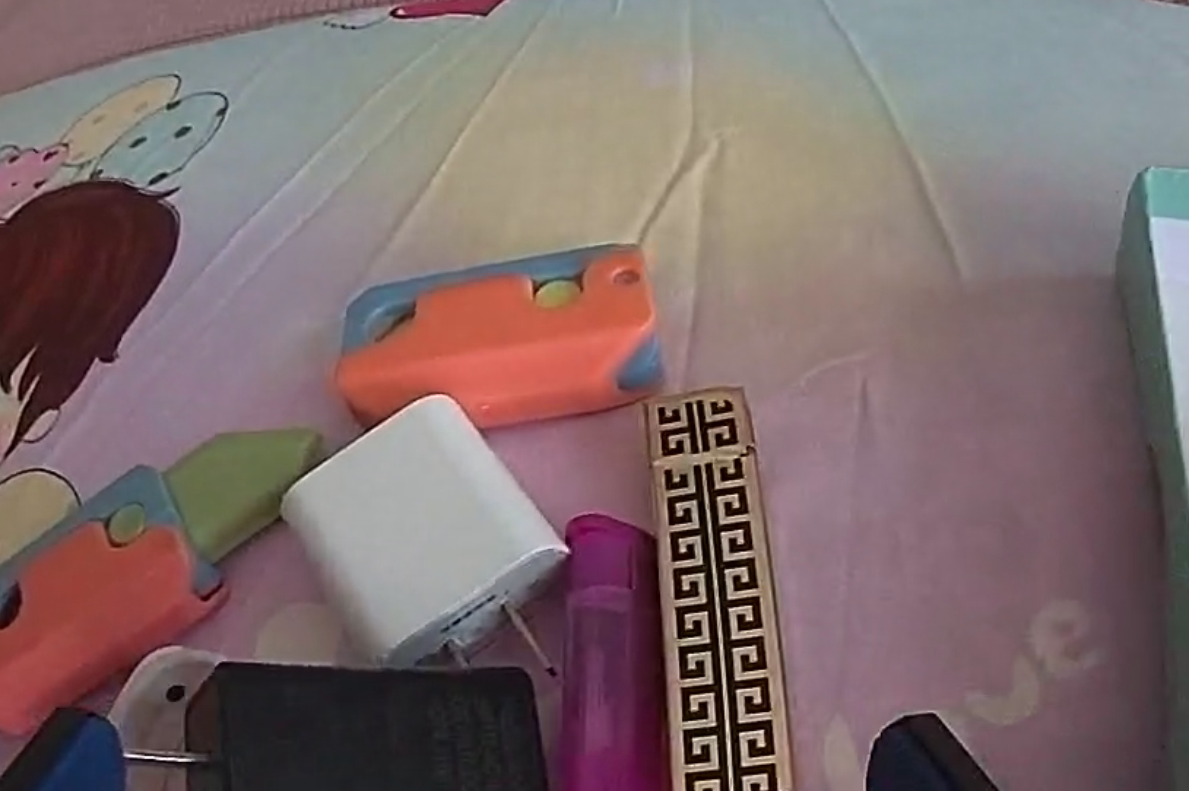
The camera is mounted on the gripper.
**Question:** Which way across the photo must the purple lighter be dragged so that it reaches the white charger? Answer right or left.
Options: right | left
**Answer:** left

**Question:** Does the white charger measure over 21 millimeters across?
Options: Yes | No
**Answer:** Yes

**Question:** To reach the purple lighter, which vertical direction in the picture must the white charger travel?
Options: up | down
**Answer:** down

